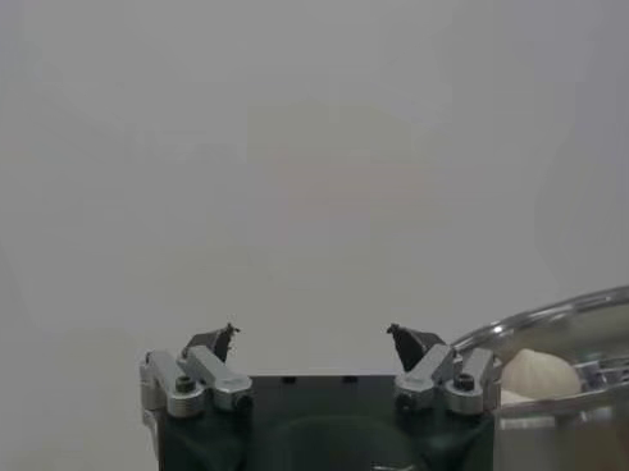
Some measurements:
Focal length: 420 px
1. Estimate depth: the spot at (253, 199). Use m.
Approximately 0.676 m.
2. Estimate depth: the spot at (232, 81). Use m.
Approximately 0.678 m.
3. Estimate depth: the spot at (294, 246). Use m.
Approximately 0.679 m.
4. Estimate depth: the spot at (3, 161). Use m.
Approximately 0.623 m.
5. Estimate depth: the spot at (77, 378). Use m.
Approximately 0.630 m.
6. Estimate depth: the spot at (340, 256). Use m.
Approximately 0.686 m.
